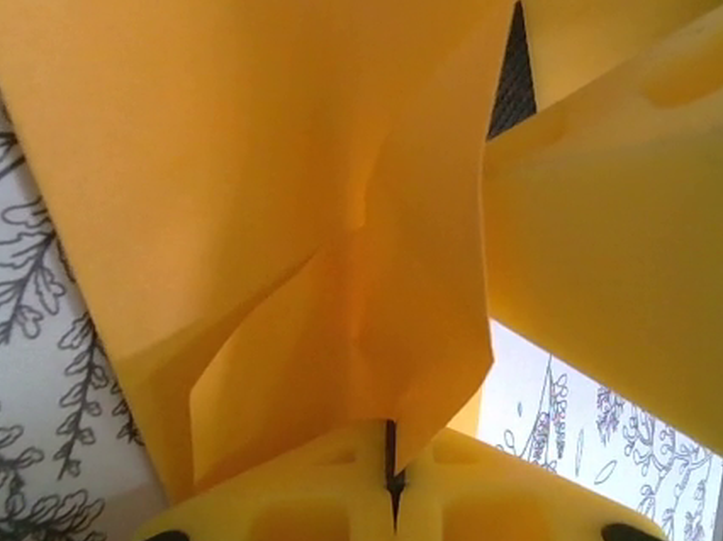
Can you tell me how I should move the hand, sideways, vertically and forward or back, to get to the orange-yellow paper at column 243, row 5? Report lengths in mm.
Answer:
Left: 20 millimeters, then up: 59 millimeters, then forward: 17 millimeters.
